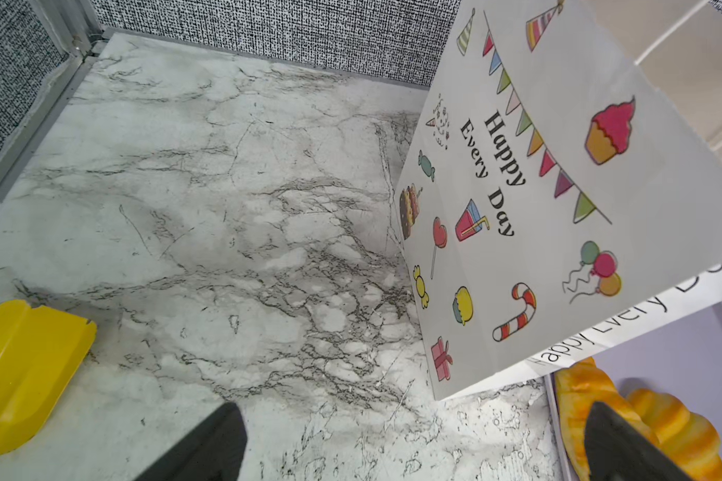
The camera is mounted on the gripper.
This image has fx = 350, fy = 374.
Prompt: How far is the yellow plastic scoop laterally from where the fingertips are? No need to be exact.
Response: Left: 27 centimetres

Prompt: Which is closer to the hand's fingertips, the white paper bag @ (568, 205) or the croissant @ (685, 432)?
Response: The white paper bag

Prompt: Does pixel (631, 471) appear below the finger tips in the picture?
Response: Yes

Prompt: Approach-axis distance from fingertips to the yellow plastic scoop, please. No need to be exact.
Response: Approx. 12 centimetres

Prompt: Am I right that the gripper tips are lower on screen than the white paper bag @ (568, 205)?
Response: Yes

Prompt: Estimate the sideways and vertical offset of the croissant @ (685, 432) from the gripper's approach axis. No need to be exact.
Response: Right: 24 centimetres / down: 20 centimetres

